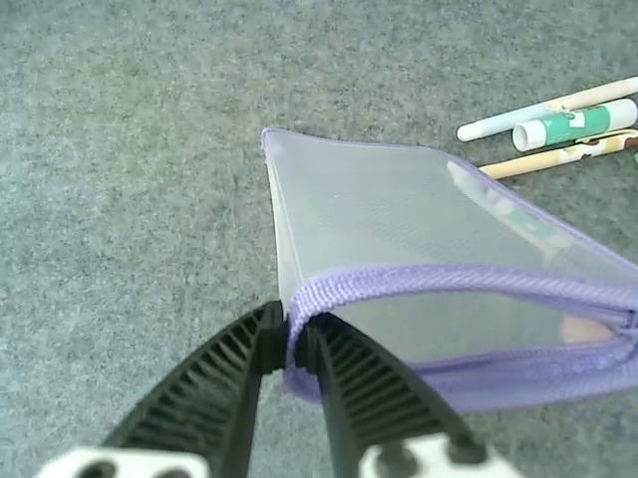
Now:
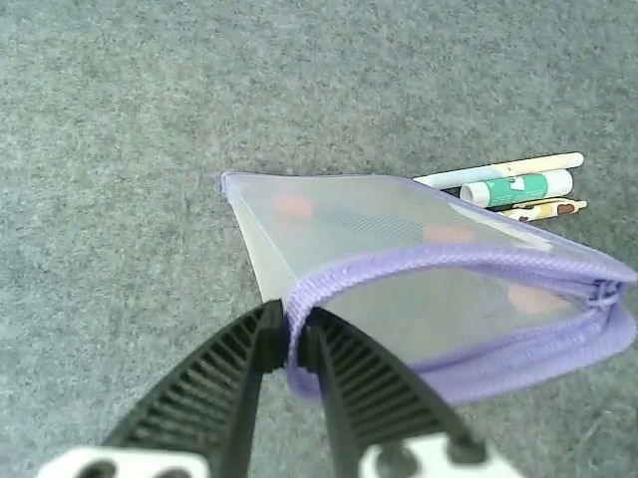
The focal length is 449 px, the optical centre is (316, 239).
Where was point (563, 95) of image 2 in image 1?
[606, 21]
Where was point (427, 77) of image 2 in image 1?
[457, 26]
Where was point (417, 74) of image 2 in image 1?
[447, 25]
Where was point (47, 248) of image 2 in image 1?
[108, 236]
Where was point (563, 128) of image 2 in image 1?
[613, 54]
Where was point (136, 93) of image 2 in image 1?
[175, 84]
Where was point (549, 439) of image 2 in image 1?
out of view
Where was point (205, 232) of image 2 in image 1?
[255, 204]
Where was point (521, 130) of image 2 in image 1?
[567, 63]
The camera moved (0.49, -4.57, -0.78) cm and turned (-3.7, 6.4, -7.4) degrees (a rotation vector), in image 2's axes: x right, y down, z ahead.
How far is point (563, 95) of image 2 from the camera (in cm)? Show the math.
Same point in image 1: (606, 21)
Lens distortion: small
With the camera's turn undone = (606, 21) rotated by (3.7, -6.4, 7.4) degrees = (573, 35)
Parallax in y = 35 − 95 = -60 px
Pixels from centre = 35 − 239 = -204 px
Depth = (focal length × move down − pixels from centre × move ahead) / parallax = (449 × (-4.57) − (-204) × (-0.78)) / (-60) = (-2051.93 − 159.12) / (-60) = -2211.05 / (-60) = 36.9 cm
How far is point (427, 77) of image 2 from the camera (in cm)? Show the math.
Same point in image 1: (457, 26)
Lens distortion: small
With the camera's turn undone = (457, 26) rotated by (3.7, -6.4, 7.4) degrees = (435, 14)
Parallax in y = 14 − 77 = -63 px
Pixels from centre = 14 − 239 = -225 px
Depth = (focal length × move down − pixels from centre × move ahead) / parallax = (449 × (-4.57) − (-225) × (-0.78)) / (-63) = (-2051.93 − 175.5) / (-63) = -2227.43 / (-63) = 35.4 cm
